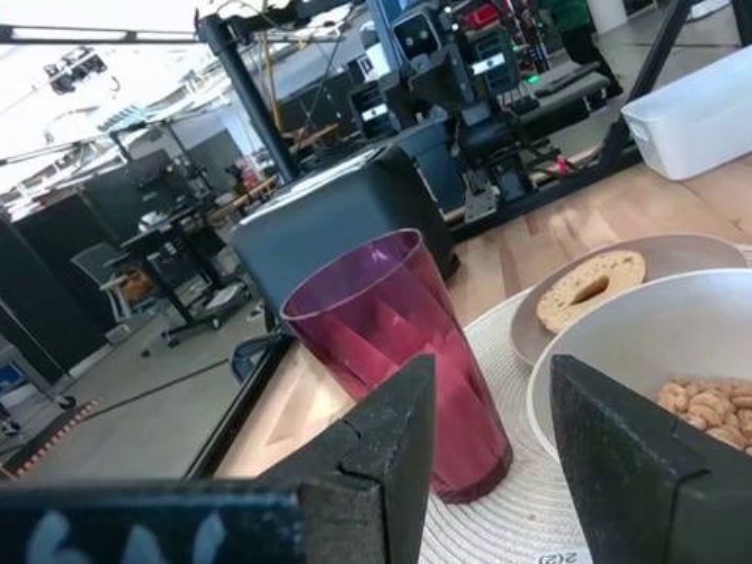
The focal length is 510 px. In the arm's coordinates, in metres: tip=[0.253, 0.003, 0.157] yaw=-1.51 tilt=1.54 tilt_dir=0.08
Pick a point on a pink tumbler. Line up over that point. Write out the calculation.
Pink tumbler: at (368, 312)
Spot straight below the gripper: below the image
Offset right in the image ≈ -0.065 m
Offset up in the image ≈ 0.132 m
Image right, in the arm's axes = (cos(yaw), sin(yaw)) = (cos(-1.51), sin(-1.51)) = (0.061, -0.998)
Image up, in the arm's axes = (-sin(yaw), cos(yaw)) = (0.998, 0.061)
Move = offset right × image right + offset up × image up = -0.065 × (0.061, -0.998) + 0.132 × (0.998, 0.061) = (0.128, 0.073) m
New position = tip + move = (0.253, 0.003) + (0.128, 0.073) = (0.381, 0.076) m
Distance to move = √(0.128² + 0.073²) = 0.147 m
Lined up already (within 0.02 m)? 0.147 ≥ 0.02, so no
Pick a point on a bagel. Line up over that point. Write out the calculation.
Bagel: at (608, 274)
Spot straight below the gripper: below the image
Offset right in the image ≈ 0.072 m
Offset up in the image ≈ 0.308 m
Image right, in the arm's axes = (cos(yaw), sin(yaw)) = (cos(-1.51), sin(-1.51)) = (0.061, -0.998)
Image up, in the arm's axes = (-sin(yaw), cos(yaw)) = (0.998, 0.061)
Move = offset right × image right + offset up × image up = 0.072 × (0.061, -0.998) + 0.308 × (0.998, 0.061) = (0.312, -0.053) m
New position = tip + move = (0.253, 0.003) + (0.312, -0.053) = (0.565, -0.050) m
Distance to move = √(0.312² + (-0.053)²) = 0.316 m
Lined up already (within 0.02 m)? 0.316 ≥ 0.02, so no
